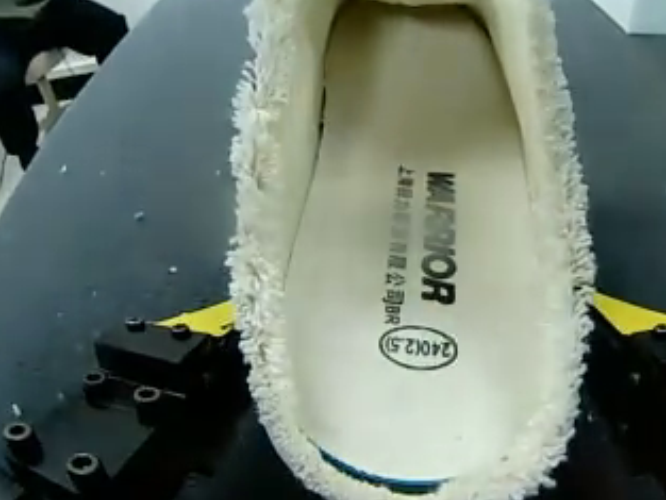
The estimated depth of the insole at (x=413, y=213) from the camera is 0.129 meters.
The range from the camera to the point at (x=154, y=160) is 0.198 meters.
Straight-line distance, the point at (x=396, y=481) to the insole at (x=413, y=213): 0.078 meters.
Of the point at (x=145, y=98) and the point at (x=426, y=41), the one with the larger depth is the point at (x=145, y=98).
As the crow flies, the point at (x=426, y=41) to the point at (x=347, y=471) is 0.156 meters.
